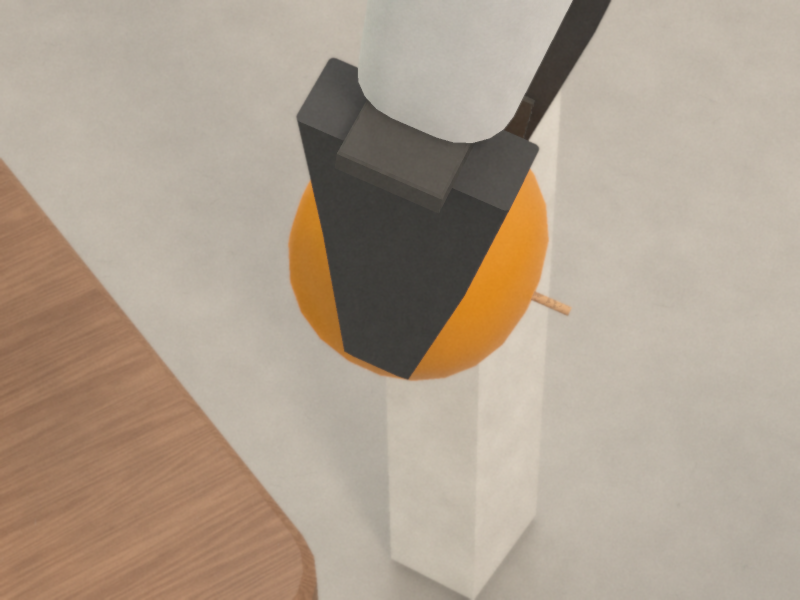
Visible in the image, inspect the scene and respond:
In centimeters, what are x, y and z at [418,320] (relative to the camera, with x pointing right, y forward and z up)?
(0.4, 44.5, -0.5)

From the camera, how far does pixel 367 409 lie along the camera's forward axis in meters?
1.556

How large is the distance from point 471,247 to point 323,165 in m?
0.034

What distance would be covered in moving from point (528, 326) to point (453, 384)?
6.7cm

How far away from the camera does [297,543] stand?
89.9 centimetres

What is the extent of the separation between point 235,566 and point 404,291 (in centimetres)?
47.6

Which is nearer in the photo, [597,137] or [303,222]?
[303,222]

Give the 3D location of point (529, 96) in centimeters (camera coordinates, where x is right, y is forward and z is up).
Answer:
(3.2, 49.3, 5.1)

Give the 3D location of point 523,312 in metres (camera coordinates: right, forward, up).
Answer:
(0.031, 0.495, -0.003)

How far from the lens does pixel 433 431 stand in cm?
131.6

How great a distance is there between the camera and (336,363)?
5.215ft

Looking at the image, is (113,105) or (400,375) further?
(113,105)

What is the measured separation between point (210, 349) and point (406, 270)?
1.187 meters

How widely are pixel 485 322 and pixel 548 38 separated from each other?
0.118m

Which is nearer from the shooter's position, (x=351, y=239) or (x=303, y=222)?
(x=351, y=239)

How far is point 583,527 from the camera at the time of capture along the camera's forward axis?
58.02 inches

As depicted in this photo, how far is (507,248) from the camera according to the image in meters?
0.476

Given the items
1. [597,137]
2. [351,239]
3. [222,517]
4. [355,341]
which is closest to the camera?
[351,239]

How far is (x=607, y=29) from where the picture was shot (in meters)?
1.877

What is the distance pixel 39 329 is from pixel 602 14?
588mm

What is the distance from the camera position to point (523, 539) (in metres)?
1.467

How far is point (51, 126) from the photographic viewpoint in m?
1.792

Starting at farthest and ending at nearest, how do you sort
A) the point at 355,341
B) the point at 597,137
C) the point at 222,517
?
1. the point at 597,137
2. the point at 222,517
3. the point at 355,341
